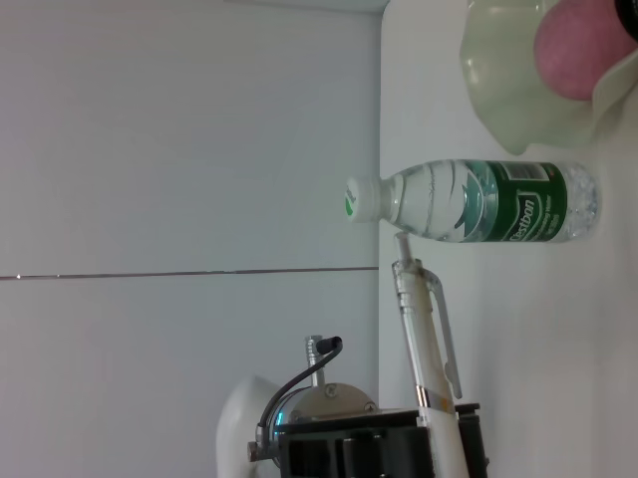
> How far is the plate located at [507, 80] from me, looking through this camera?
48.5 centimeters
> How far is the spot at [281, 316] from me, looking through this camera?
87.0 centimeters
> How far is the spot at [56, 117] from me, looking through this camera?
78.7 centimeters
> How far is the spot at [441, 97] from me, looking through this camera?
68.3 centimeters
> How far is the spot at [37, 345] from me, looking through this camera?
78.8 centimeters
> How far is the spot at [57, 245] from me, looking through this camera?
79.2 centimeters
